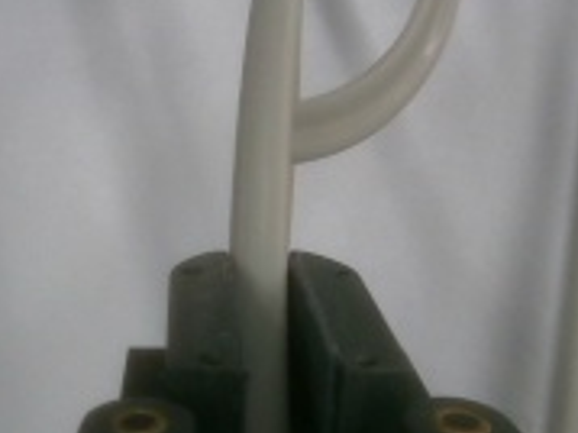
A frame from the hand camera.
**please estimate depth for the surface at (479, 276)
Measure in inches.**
7.3 inches

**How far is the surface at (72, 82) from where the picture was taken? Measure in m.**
0.208 meters

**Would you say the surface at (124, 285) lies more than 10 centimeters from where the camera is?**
yes

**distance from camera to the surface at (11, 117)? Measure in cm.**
20.5 centimeters

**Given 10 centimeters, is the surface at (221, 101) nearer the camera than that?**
no

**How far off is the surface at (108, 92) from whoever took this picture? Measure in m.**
0.207 meters

